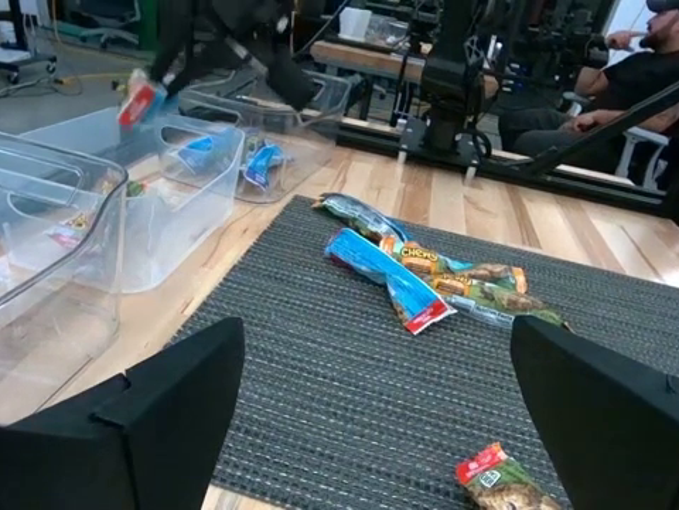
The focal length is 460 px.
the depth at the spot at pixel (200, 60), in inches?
Around 14.0 inches.

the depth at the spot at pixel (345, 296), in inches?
Around 15.0 inches.

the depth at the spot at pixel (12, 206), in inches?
Around 12.4 inches.

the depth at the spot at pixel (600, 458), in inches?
Around 3.0 inches.

